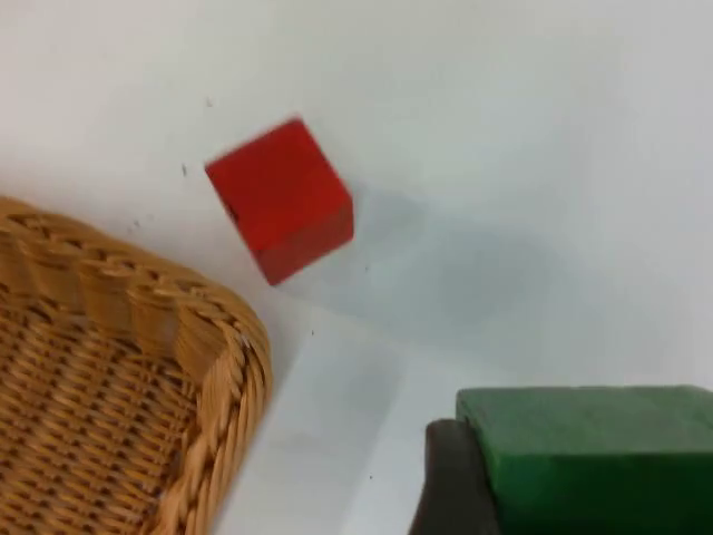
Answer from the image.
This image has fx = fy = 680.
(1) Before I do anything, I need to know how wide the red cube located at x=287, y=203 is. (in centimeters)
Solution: 4.8
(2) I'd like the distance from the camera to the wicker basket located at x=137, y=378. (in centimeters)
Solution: 31.0
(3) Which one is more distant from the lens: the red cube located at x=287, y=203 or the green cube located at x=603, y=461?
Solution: red cube
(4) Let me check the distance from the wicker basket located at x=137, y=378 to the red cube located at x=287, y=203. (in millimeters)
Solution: 106
